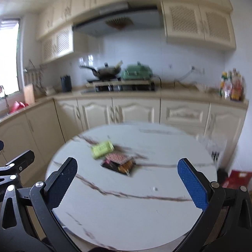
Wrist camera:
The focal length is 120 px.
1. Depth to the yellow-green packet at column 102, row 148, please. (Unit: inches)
15.6 in or so.
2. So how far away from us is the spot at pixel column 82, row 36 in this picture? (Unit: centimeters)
I'd say 119.4 cm.
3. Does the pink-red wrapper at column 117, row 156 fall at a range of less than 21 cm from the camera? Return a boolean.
false
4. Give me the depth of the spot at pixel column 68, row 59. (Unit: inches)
The spot at pixel column 68, row 59 sits about 60.1 in away.
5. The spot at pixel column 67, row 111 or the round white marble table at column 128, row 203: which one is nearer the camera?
Going with the round white marble table at column 128, row 203.
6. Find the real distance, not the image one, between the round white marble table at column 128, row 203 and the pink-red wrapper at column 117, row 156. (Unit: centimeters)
Roughly 16.1 cm.
